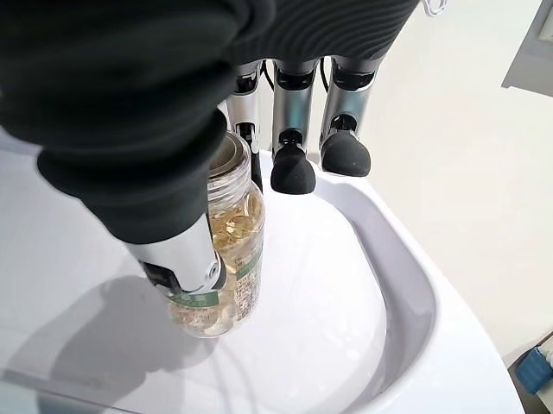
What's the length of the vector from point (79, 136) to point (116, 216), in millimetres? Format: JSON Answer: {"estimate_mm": 19}
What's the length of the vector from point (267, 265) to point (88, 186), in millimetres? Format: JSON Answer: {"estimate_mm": 233}
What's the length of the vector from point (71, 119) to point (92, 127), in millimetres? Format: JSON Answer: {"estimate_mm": 3}
